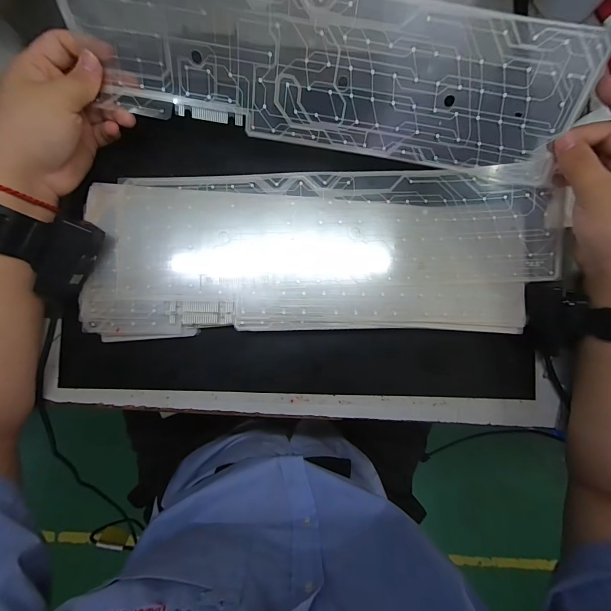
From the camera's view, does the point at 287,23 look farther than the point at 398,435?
No

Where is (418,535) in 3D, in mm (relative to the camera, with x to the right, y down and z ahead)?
(102, 208, 287)

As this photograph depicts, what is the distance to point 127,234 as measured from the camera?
0.965ft

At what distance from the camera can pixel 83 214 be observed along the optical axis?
29.9 cm

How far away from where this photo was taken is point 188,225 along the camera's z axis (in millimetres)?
297

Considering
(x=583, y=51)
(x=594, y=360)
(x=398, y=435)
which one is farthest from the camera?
(x=398, y=435)

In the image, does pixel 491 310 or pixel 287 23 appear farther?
pixel 491 310

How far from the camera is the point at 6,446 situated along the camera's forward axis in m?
0.282

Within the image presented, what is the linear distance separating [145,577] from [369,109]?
405mm

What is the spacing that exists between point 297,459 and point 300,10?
1.410 feet

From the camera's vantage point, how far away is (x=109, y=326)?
0.967 feet

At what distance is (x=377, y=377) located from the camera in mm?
321

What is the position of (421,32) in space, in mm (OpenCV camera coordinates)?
(92, -215, 250)

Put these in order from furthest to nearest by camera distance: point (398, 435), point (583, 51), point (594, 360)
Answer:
point (398, 435), point (594, 360), point (583, 51)

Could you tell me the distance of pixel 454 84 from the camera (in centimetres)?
26.8

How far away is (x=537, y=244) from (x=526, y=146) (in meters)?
0.092

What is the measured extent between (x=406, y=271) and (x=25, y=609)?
0.353m

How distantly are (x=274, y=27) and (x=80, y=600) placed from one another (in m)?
0.429

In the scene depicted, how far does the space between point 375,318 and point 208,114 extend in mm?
242

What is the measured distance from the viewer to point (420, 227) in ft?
1.005

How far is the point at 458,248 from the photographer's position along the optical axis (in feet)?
1.016

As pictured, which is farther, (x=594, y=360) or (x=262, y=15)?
(x=594, y=360)

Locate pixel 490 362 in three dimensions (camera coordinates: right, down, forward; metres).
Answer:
(0.193, 0.060, 0.330)
